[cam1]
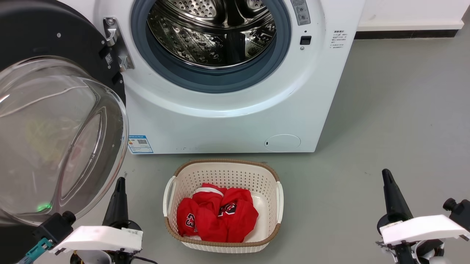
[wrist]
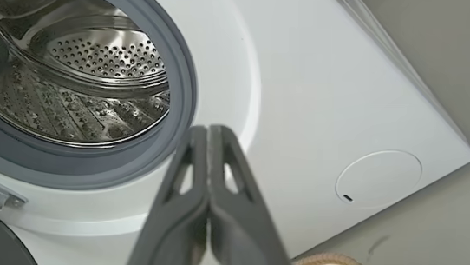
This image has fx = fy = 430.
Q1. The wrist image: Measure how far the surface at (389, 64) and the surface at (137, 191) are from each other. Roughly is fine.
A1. 15 in.

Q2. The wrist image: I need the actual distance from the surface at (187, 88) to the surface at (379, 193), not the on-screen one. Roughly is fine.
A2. 12 in.

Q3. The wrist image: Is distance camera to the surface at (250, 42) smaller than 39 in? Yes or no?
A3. Yes.

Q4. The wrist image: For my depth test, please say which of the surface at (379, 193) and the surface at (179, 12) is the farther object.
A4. The surface at (379, 193).

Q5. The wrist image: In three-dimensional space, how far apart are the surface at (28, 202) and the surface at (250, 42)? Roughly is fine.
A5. 16 in.

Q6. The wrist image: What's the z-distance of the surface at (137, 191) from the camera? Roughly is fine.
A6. 24 in.

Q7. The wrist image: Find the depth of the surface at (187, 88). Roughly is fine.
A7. 20 in.

